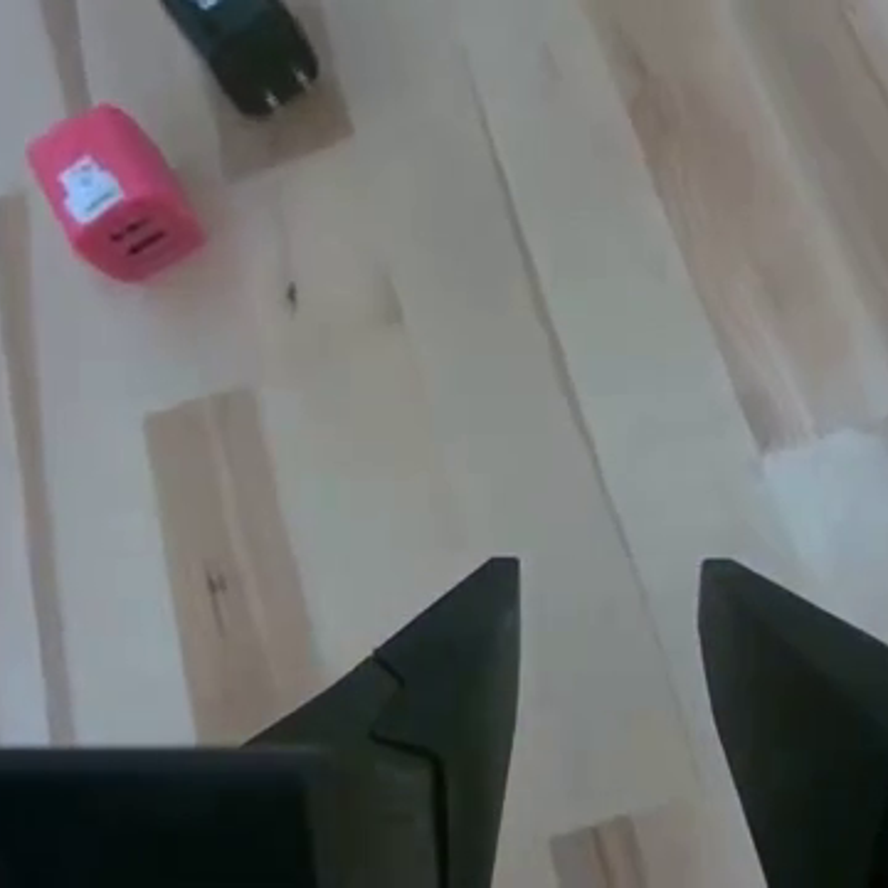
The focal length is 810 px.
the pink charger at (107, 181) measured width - 4 cm
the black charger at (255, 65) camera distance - 26 cm
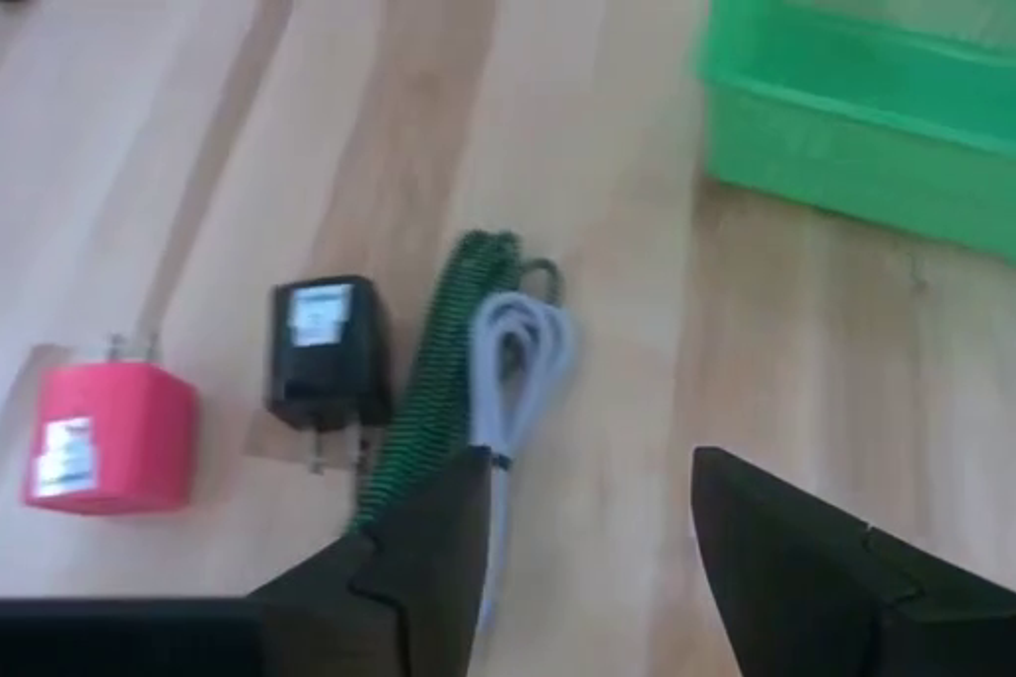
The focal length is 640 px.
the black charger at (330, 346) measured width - 3 cm
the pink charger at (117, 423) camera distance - 18 cm
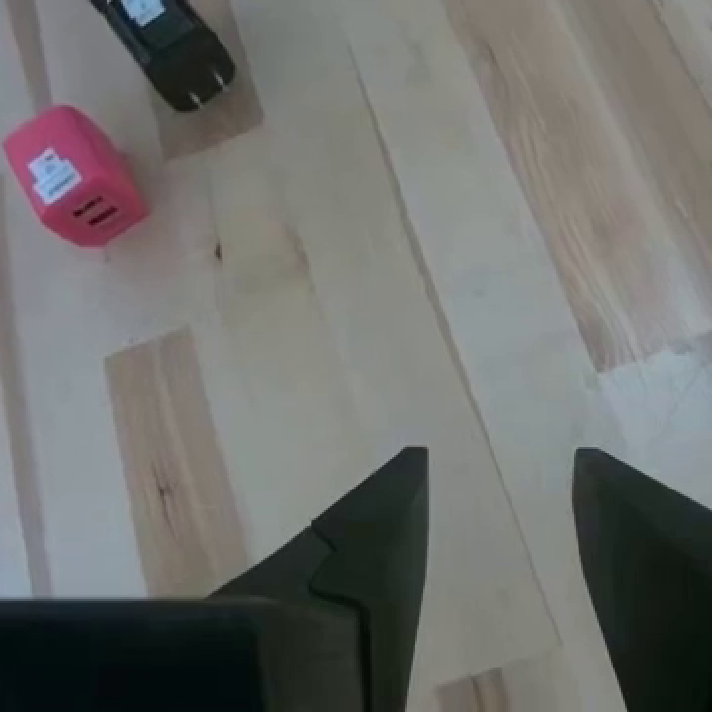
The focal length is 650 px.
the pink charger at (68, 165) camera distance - 24 cm
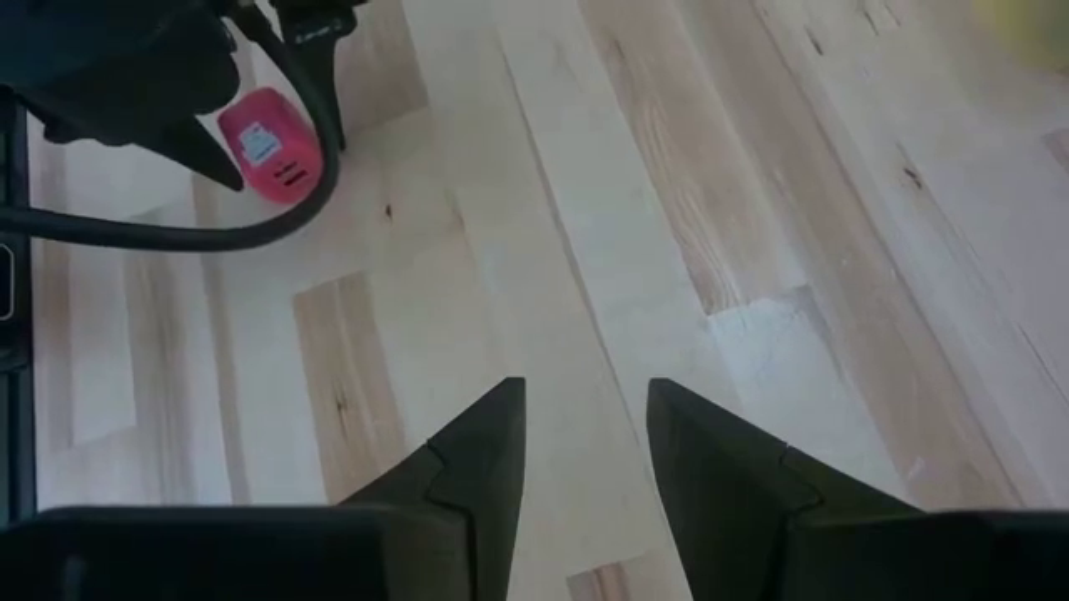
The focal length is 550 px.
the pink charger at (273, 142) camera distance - 25 cm
